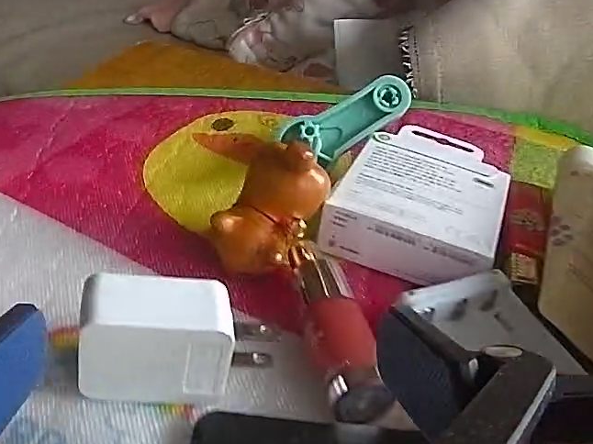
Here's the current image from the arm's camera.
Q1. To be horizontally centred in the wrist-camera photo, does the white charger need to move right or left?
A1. right

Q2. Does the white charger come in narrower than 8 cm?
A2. yep

